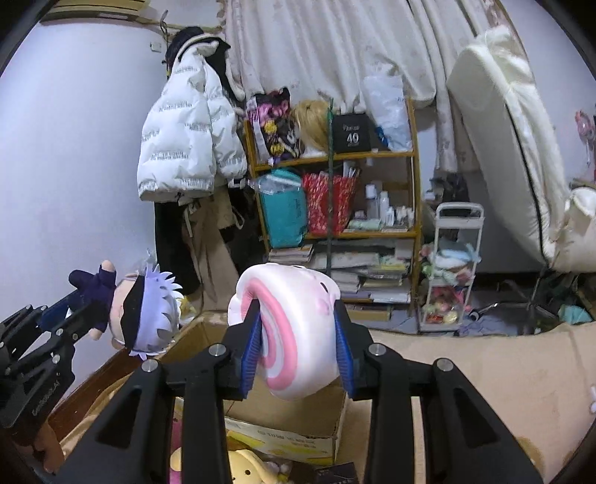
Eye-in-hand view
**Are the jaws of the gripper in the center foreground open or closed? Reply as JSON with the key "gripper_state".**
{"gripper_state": "open"}

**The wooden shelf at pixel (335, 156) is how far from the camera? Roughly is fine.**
Depth: 33 in.

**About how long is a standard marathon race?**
About 42.2 kilometers

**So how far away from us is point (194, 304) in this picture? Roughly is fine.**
About 41 in from the camera.

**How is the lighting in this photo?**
The room is evenly lit, and most things are clear enough to make out.

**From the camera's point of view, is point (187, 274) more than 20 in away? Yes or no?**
yes

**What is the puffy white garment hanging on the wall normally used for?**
It is a jacket worn to keep warm in cold weather.

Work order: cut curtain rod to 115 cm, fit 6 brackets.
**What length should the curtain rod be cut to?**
115 cm

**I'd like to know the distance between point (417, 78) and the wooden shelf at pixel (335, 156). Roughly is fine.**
Best guess: 23 in.

